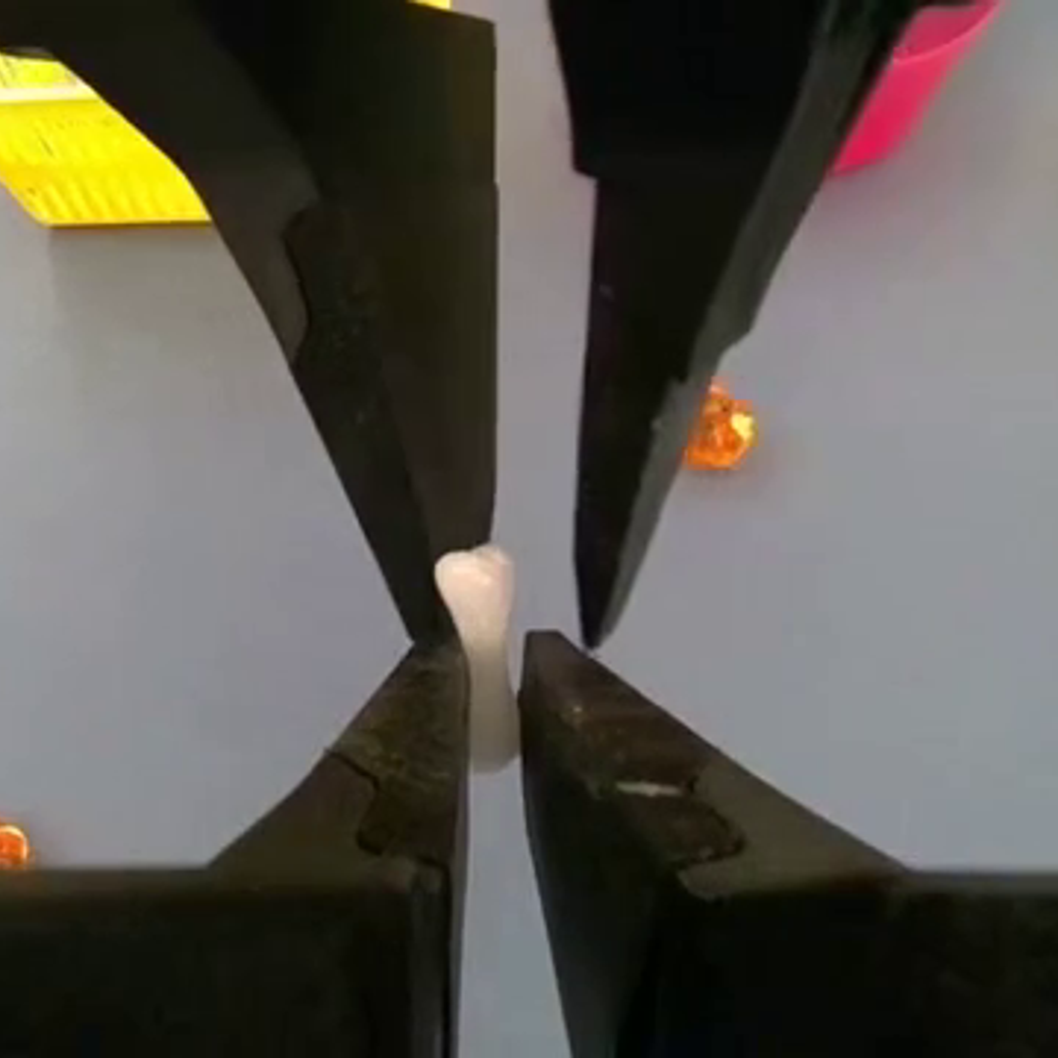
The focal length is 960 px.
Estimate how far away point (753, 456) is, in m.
0.246
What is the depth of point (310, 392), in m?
0.102
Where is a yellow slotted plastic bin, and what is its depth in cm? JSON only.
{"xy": [69, 142], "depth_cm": 27.6}
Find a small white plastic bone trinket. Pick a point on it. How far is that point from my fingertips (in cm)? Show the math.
Where the fingertips would meet: pixel (495, 694), depth ≈ 10.9 cm
Small white plastic bone trinket: pixel (480, 606), depth ≈ 10.7 cm
Forward = object depth - fingertip depth = 10.7 - 10.9 = -0.2 cm
Right of the fingertips ≈ -0.2 cm
Down from the fingertips ≈ -1.0 cm
Straight-line distance = √(forward² + right² + down²) = √((-0.2)² + (-0.2)² + (-1.0)²) = 1.0 cm
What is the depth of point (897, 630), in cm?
21.8
